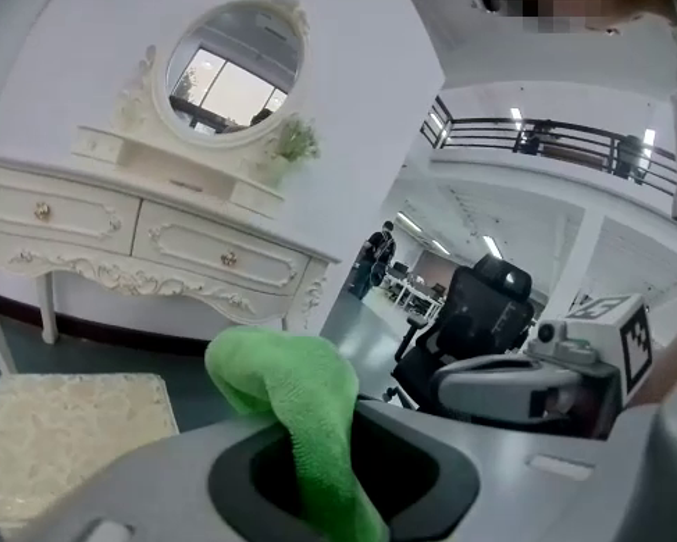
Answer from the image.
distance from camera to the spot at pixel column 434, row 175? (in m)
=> 3.349 meters
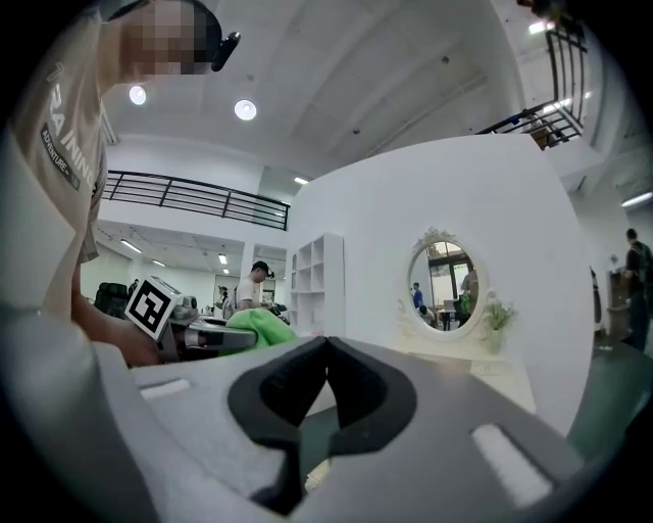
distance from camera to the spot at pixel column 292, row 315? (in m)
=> 2.228 meters
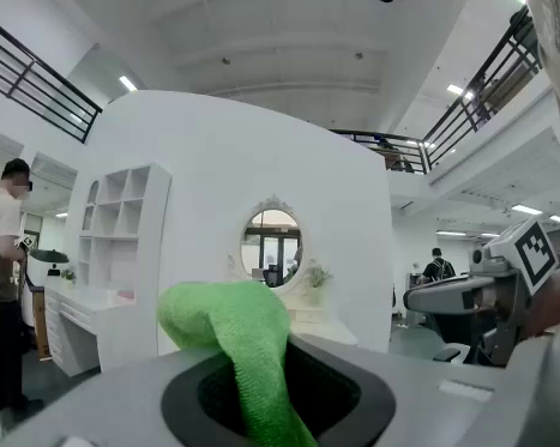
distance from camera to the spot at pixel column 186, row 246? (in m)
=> 1.422 meters
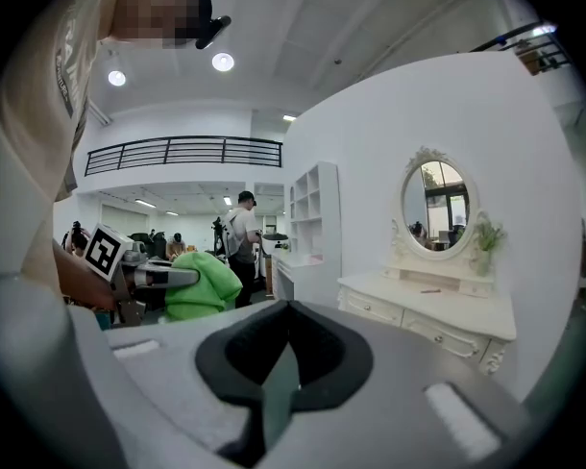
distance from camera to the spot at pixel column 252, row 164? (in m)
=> 3.467 meters
